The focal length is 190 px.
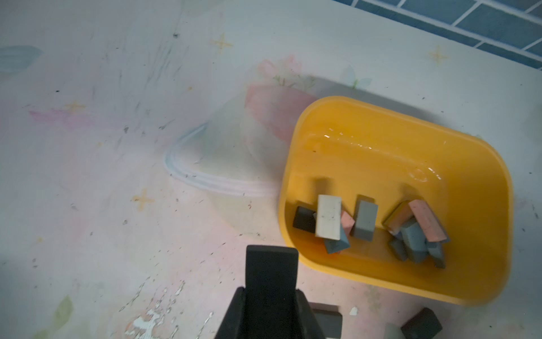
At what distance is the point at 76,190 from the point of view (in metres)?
0.217

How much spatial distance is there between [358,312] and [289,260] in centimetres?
22.2

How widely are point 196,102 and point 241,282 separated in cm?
21.5

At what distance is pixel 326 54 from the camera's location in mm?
272

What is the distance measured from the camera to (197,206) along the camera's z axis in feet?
0.750

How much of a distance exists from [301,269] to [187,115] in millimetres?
229

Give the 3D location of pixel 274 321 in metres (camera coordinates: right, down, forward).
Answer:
(0.004, 0.057, 0.081)

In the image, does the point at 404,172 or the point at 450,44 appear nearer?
the point at 404,172

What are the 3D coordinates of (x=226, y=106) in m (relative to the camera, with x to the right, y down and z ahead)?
(-0.053, -0.087, 0.248)

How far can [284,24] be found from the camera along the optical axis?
0.890ft

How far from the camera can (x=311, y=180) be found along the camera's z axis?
0.791 feet

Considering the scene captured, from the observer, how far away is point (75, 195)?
0.217m

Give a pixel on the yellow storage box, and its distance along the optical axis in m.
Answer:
(365, 107), 0.198 m

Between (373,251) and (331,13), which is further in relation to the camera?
(331,13)

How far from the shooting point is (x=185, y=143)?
0.236m

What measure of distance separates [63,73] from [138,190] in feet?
0.540

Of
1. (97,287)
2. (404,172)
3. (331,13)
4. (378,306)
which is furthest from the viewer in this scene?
(331,13)

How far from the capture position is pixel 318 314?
21.9 cm
